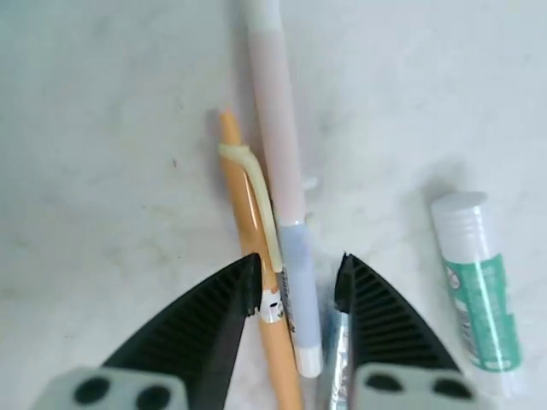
What's the distance to the surface at (299,204) from the camera position?
134 mm
Camera distance of the orange pen at (244,205)?
135 mm
the camera and the pink-and-blue pen at (283,171) more than 70 mm apart? True or false?
true
Guess how far the green-labelled glue stick at (474,289) is from the lens.
140 mm
I want to know how far the surface at (242,247) is from the camera.
141 mm
